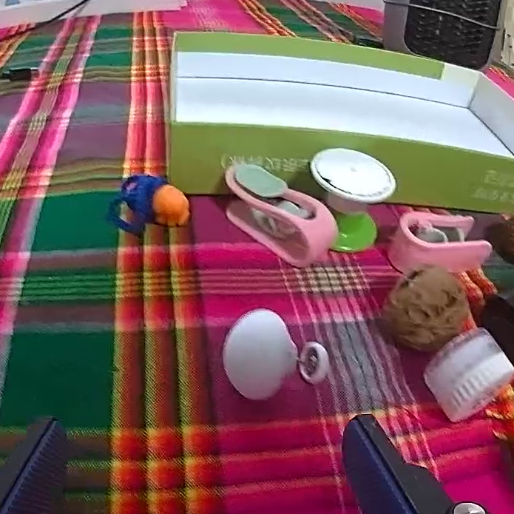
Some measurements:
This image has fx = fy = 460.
- farther one between the blue-orange toy and the white ribbed cap: The blue-orange toy.
- the green-footed white dish at pixel x=352, y=192 ↔ the white knob at pixel x=260, y=352 distance: 7.6 cm.
- the white knob width across: 2.3 cm.
- the white knob z distance from camera: 12.4 cm.
